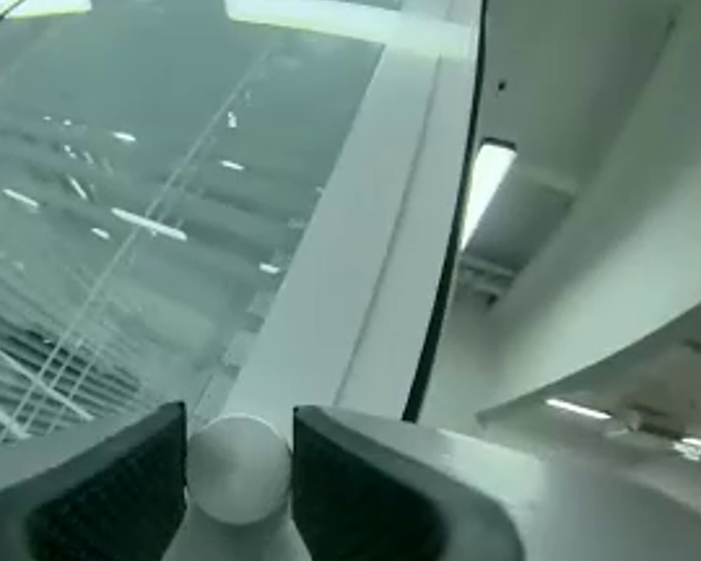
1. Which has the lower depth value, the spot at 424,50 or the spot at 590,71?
The spot at 424,50.
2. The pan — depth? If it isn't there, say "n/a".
n/a
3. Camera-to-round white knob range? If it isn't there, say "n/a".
About 10.7 centimeters.
